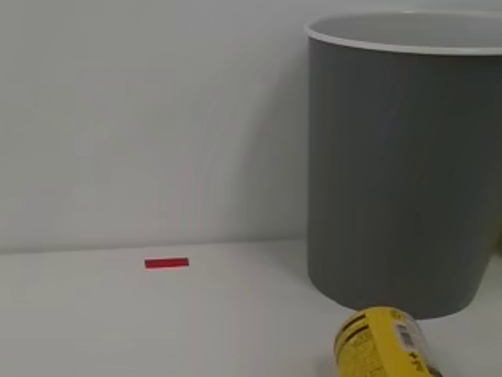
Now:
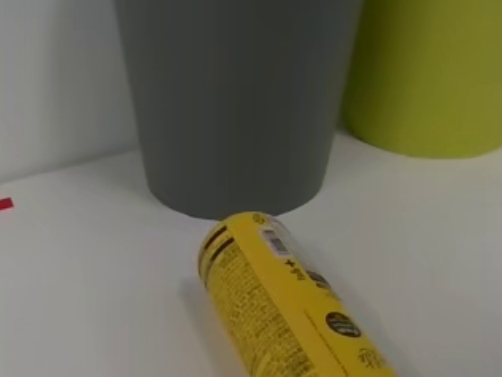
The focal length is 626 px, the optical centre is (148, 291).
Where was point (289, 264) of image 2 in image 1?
[412, 356]
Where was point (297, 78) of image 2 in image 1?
[457, 203]
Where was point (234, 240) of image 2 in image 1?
[368, 327]
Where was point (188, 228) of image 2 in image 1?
[334, 313]
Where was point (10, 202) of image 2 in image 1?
[186, 261]
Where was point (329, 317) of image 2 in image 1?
out of view
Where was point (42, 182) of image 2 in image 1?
[216, 251]
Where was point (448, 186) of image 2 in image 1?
out of view
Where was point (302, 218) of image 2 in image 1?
[443, 327]
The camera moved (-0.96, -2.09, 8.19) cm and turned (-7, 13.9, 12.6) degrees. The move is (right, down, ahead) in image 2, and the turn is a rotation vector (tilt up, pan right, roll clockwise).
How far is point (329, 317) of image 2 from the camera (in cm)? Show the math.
Match in image 1: out of view, so can't triangulate
Depth ≈ 31.1 cm
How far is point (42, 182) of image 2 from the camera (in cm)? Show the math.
Match in image 1: (216, 251)
Lens distortion: small
With the camera's turn undone = (216, 251) rotated by (7, -13.9, -12.6) degrees = (45, 176)
Parallax in y = 176 - 182 = -6 px, too small to triangulate
Depth ≈ 58.6 cm
